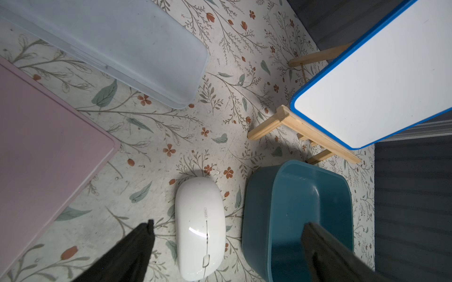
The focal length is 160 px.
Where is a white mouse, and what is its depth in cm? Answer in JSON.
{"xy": [200, 209], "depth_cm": 17.8}
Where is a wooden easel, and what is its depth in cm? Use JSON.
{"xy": [284, 118], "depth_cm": 19.6}
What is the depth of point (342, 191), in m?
0.326
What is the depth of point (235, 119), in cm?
26.0
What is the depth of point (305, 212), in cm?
33.2
